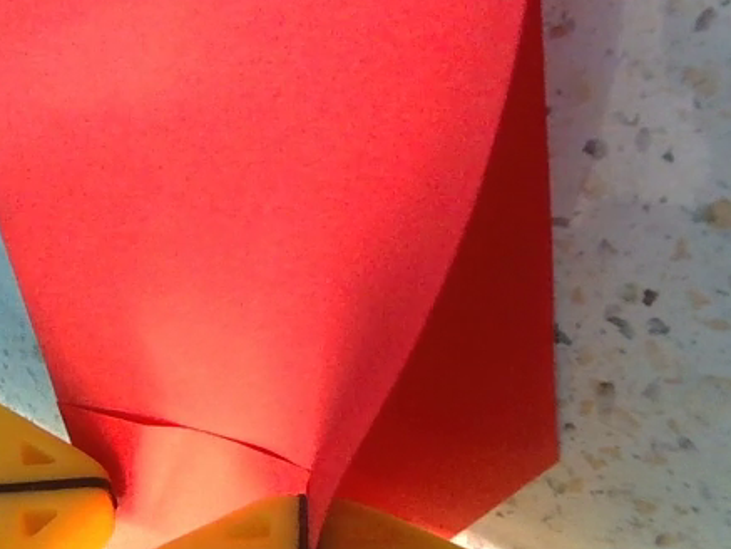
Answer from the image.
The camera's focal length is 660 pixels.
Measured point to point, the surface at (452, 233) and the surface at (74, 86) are 3 in apart.
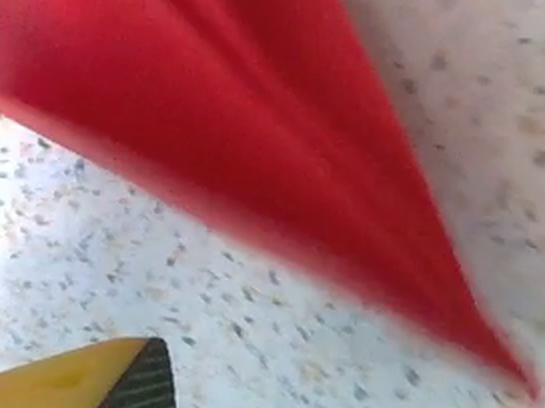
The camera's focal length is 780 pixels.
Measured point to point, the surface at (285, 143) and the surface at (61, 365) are 2 in apart.
